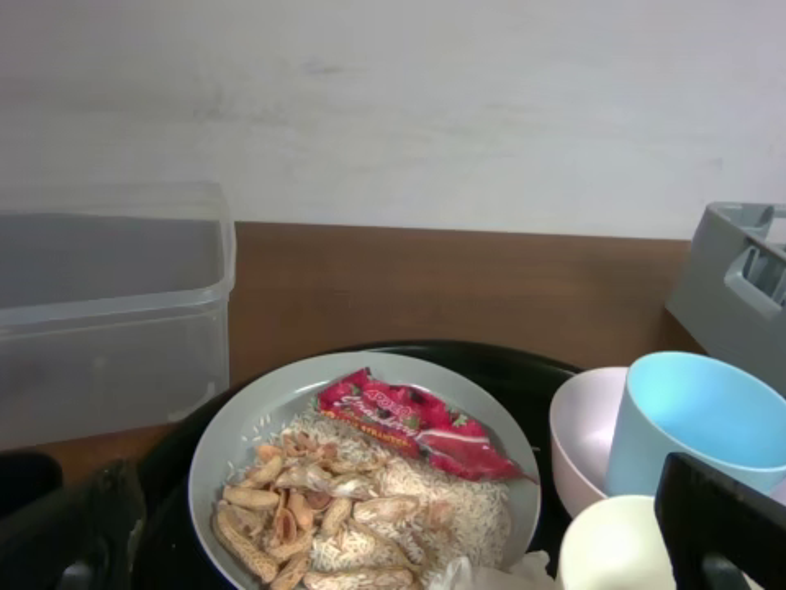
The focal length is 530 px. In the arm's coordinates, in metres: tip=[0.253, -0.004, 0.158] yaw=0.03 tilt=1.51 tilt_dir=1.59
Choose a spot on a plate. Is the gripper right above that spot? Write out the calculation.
Plate: pixel (249, 441)
Going straight down, the gripper lands: below the image
Error right in the image ≈ -0.078 m
Error up in the image ≈ 0.163 m
Image right, in the arm's axes = (cos(yaw), sin(yaw)) = (cos(0.03), sin(0.03)) = (1.000, 0.030)
Image up, in the arm's axes = (-sin(yaw), cos(yaw)) = (-0.030, 1.000)
Move = error right * image right + error up * image up = -0.078 * (1.000, 0.030) + 0.163 * (-0.030, 1.000) = (-0.083, 0.161) m
Target = tip + move = (0.253, -0.004) + (-0.083, 0.161) = (0.170, 0.157) m
Distance to move = sqrt((-0.083)^2 + 0.161^2) = 0.181 m
Lined up (within 0.02 m)? 0.181 >= 0.02, so no
